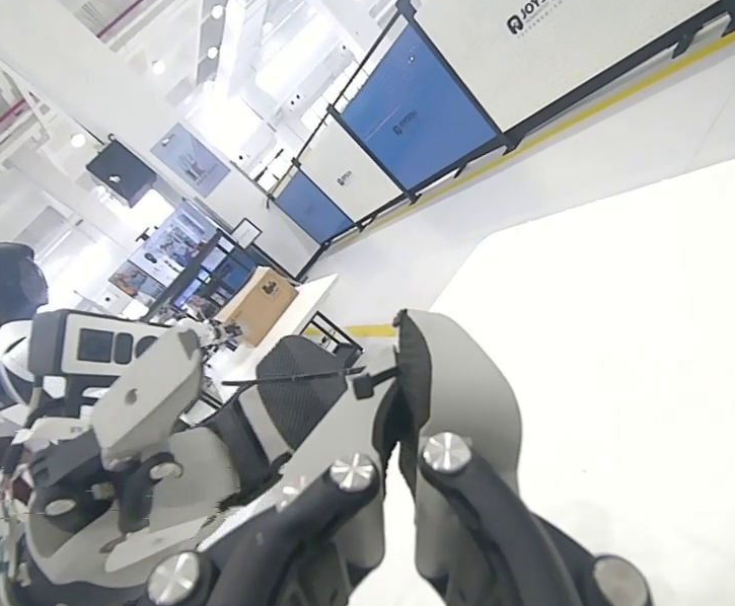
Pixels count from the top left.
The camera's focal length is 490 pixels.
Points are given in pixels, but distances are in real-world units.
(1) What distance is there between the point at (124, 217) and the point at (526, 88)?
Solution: ~4.49 metres.
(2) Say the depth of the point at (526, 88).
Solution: ~2.64 metres.
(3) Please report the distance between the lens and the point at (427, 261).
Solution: ~2.87 metres.
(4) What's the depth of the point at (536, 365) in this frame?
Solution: ~0.40 metres.
